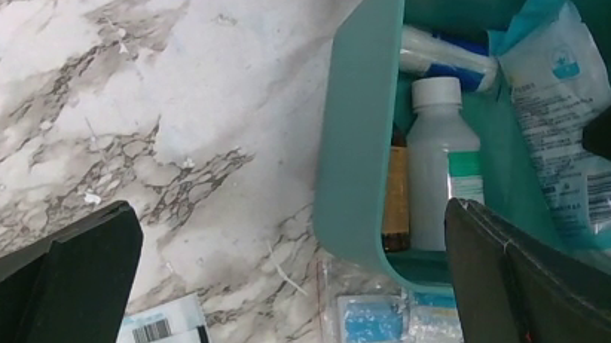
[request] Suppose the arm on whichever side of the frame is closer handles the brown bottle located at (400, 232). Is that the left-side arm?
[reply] no
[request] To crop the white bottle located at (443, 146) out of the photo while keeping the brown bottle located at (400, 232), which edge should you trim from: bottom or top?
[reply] top
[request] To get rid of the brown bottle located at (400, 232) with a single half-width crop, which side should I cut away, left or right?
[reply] right
